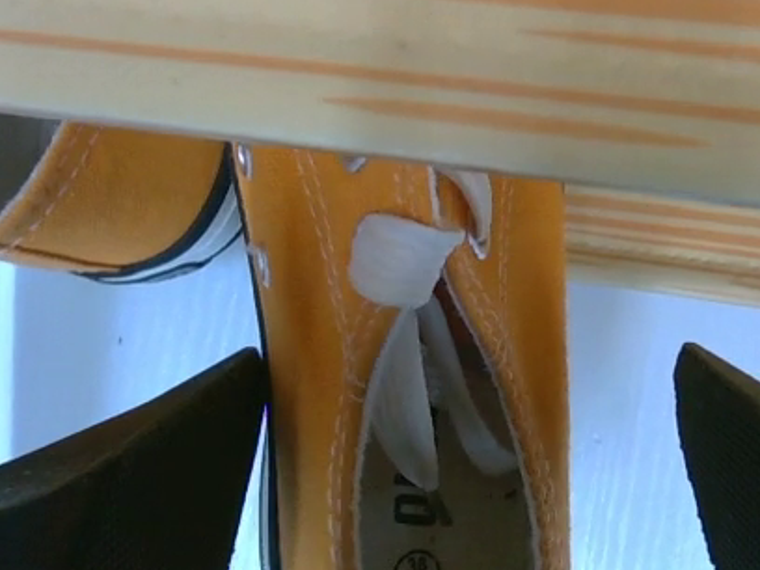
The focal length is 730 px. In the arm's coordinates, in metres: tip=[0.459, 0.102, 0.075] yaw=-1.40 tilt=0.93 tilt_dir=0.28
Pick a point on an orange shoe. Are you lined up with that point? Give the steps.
Orange shoe: pixel (410, 278)
Where the gripper would land if it went straight down: (464, 362)
Gap right in the image ≈ 0.002 m
Gap up in the image ≈ 0.016 m
Image right, in the arm's axes = (cos(yaw), sin(yaw)) = (cos(-1.40), sin(-1.40)) = (0.170, -0.985)
Image up, in the arm's axes = (-sin(yaw), cos(yaw)) = (0.985, 0.170)
Move = gap right · image right + gap up · image up = 0.002 · (0.170, -0.985) + 0.016 · (0.985, 0.170) = (0.016, 0.001) m
Goal = tip + move = (0.459, 0.102) + (0.016, 0.001) = (0.475, 0.103) m
Length of the move = √(0.016² + 0.001²) = 0.016 m
Lined up (within 0.02 m)? 0.016 < 0.02, so yes
